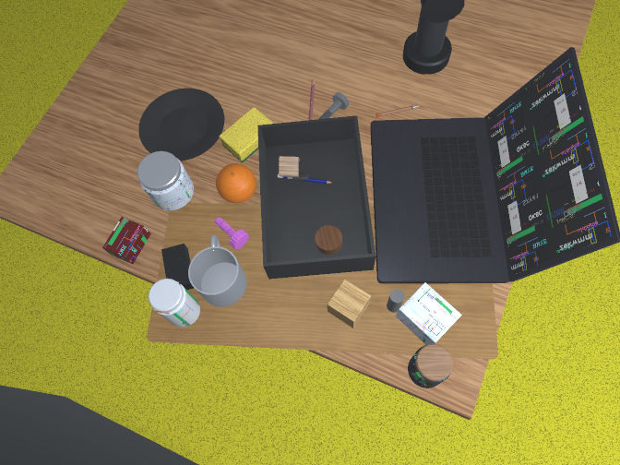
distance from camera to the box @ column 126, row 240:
0.97 m.
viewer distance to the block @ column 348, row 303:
0.88 m.
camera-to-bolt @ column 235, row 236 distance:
0.96 m.
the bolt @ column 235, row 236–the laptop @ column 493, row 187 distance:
0.51 m.
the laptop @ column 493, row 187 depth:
1.00 m.
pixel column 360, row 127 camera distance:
1.09 m.
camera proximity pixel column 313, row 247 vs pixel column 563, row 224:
Pixel column 563, row 224.
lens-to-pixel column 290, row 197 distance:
1.03 m.
